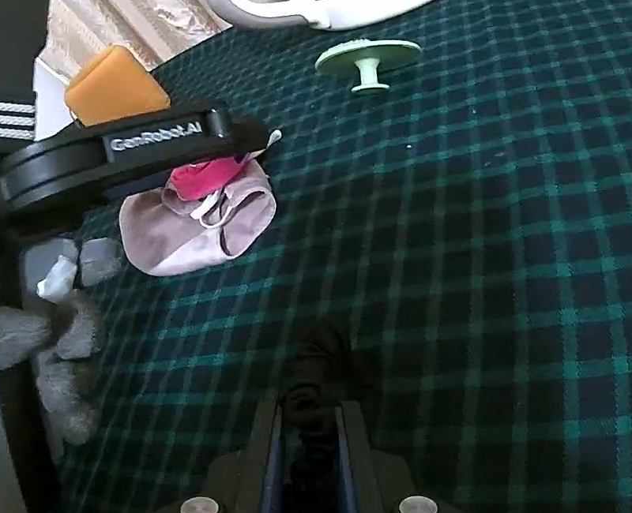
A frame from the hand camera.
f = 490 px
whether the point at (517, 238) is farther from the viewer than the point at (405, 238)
nope
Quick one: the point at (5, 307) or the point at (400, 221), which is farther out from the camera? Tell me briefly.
That's the point at (400, 221).
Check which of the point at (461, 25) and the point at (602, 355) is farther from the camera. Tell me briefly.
The point at (461, 25) is more distant.
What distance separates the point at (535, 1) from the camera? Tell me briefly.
Its depth is about 24.3 centimetres.
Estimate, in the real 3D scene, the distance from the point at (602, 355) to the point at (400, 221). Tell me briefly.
Straight line: 9.4 centimetres.
